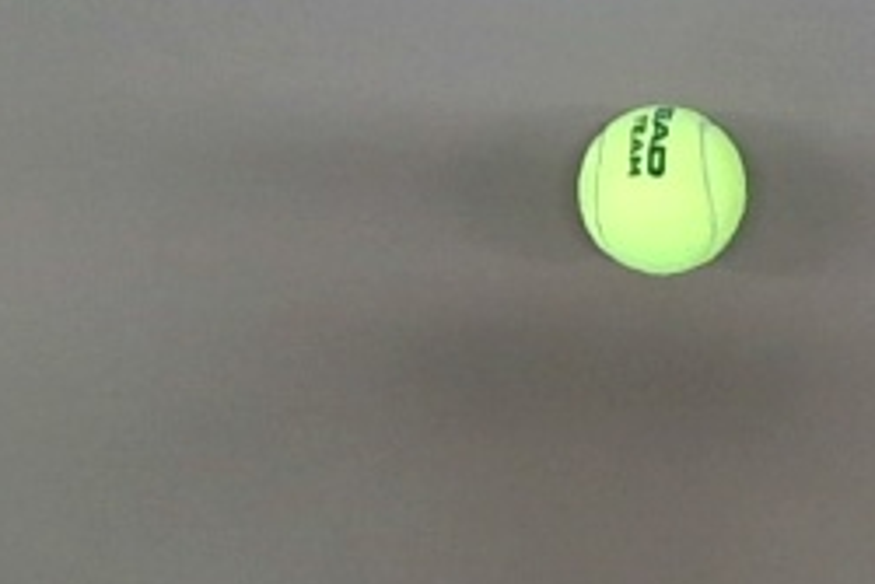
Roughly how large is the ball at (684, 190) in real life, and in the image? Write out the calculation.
Actual span ≈ 6.5 cm
Opposite edges: (575, 190), (747, 190)
Apparent span = 747 - 575 = 172 px
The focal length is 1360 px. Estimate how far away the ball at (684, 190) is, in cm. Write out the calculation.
Distance from the camera = focal length * actual span / apparent span = 1360 * 6.5 / 172 = 51.4 cm
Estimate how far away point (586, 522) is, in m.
0.60
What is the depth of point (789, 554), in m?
0.60
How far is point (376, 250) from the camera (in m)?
0.58
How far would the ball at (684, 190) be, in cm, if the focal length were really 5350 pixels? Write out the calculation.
Distance from the camera = focal length * actual span / apparent span = 5350 * 6.5 / 172 = 202.2 cm
